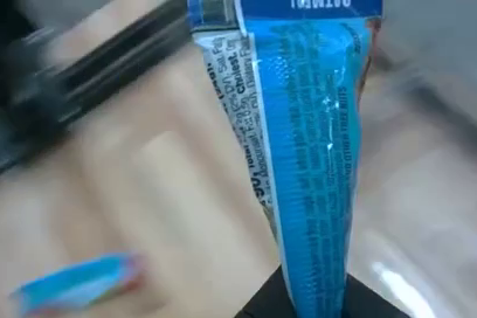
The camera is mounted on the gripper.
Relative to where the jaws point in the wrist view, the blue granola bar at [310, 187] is 3.5 centimeters up.
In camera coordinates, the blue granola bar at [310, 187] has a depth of 7.1 centimeters.
